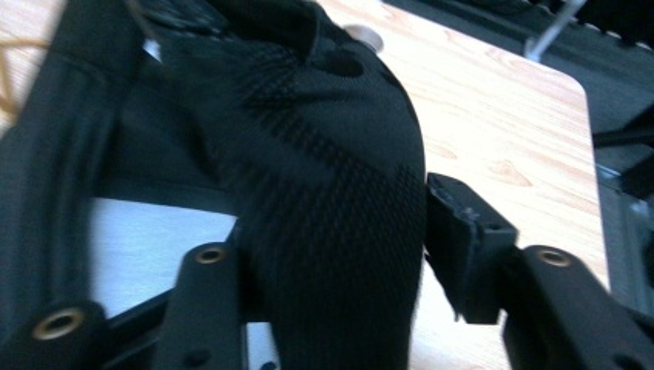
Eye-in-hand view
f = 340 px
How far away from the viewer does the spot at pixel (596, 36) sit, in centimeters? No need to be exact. 177 centimeters
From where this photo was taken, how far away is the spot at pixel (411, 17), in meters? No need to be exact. 0.39 meters
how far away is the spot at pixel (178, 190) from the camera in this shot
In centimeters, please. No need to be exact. 21 centimeters
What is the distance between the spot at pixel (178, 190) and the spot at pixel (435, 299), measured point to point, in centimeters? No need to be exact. 18 centimeters
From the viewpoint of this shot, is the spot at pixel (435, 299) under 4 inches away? no
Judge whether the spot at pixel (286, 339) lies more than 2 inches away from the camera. yes
